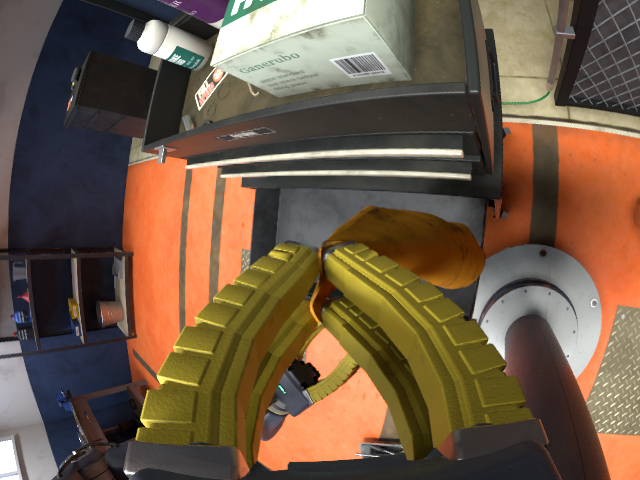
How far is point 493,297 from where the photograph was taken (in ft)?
2.504

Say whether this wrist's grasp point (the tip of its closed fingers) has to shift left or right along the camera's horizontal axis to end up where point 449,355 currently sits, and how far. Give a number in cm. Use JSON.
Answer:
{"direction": "right", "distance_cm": 3.6}

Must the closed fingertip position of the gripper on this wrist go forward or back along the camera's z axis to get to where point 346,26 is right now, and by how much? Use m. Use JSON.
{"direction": "forward", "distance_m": 0.033}

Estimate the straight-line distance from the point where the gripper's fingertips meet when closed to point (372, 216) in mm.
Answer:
84

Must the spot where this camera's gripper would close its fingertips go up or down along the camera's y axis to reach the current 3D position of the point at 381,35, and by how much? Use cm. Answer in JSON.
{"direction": "up", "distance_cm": 17.9}

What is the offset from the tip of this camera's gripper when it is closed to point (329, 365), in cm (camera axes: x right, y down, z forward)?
(4.1, 52.6, 106.5)

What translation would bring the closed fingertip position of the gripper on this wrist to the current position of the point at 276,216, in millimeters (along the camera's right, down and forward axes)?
(-116, -84, 629)

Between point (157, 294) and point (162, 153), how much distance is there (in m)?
2.138

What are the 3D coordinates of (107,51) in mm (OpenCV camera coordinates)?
(-2243, -1990, 2088)

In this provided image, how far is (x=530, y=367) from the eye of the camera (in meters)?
0.385

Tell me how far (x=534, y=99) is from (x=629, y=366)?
976 millimetres

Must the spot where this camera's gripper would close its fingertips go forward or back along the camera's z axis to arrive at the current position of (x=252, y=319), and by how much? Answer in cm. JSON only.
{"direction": "back", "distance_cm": 5.7}

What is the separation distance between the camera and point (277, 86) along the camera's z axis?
0.311m

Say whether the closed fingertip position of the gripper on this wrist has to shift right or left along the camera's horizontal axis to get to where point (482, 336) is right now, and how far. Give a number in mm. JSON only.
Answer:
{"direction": "right", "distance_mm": 50}

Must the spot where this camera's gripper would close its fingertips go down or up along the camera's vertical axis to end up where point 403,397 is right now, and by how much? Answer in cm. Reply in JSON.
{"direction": "down", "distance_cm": 3.5}

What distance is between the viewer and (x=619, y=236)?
0.588m

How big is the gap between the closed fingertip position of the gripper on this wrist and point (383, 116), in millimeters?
166

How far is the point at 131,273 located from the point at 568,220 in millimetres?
3257

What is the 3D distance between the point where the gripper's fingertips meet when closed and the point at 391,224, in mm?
86

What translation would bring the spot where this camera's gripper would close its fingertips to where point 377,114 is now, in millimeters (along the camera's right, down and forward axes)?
(49, -129, 87)
